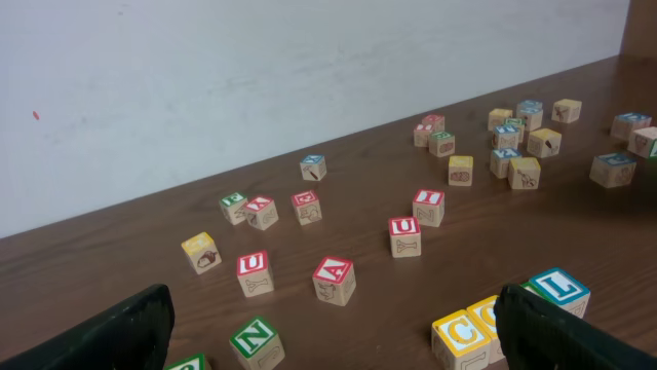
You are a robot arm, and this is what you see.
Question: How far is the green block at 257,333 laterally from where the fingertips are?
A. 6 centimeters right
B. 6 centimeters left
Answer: B. 6 centimeters left

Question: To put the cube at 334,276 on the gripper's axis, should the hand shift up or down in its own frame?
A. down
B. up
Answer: A. down

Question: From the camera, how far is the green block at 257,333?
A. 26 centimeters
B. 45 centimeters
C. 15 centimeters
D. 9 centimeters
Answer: A. 26 centimeters

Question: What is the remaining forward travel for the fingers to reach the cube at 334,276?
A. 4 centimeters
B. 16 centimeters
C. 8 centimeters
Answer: B. 16 centimeters

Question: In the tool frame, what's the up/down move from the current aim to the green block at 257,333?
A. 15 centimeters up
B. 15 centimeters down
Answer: B. 15 centimeters down

